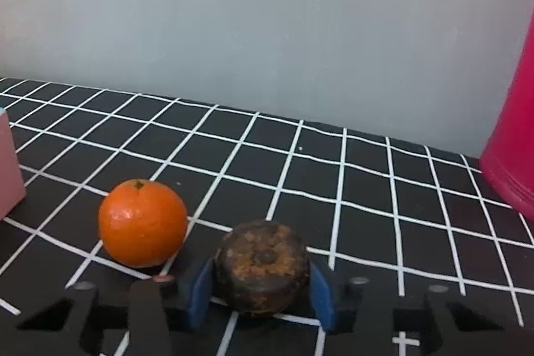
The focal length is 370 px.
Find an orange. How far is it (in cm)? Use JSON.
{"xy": [141, 220], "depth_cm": 15.1}
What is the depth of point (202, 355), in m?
0.135
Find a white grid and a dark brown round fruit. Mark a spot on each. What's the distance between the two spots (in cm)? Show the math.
White grid: at (386, 145), depth ≈ 30.6 cm
Dark brown round fruit: at (261, 261), depth ≈ 15.1 cm
Difference across the image ≈ 12.6 cm
Depth difference = 30.6 - 15.1 = 15.5 cm
Total distance = √(difference across the image² + depth difference²) = √(12.6² + 15.5²) = 20.0 cm
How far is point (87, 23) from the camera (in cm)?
34.3
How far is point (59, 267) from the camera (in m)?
0.158
